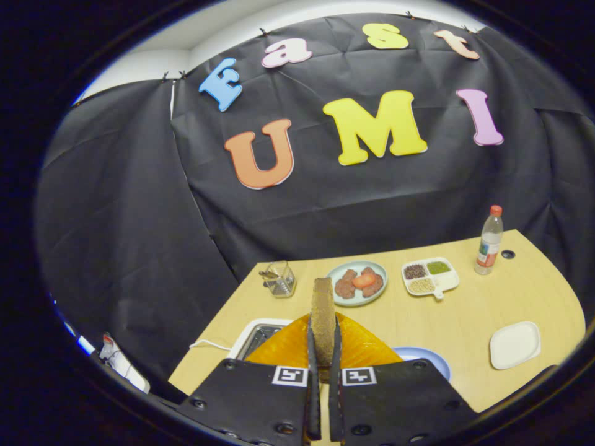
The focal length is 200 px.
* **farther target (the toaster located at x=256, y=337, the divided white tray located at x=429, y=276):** The divided white tray.
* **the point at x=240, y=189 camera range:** 89cm.
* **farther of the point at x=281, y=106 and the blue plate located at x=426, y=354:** The point at x=281, y=106.
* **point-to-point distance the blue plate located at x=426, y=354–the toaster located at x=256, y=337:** 33cm.
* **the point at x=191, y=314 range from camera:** 80cm.
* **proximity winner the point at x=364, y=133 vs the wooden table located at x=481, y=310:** The wooden table located at x=481, y=310.
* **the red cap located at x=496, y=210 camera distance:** 30cm.
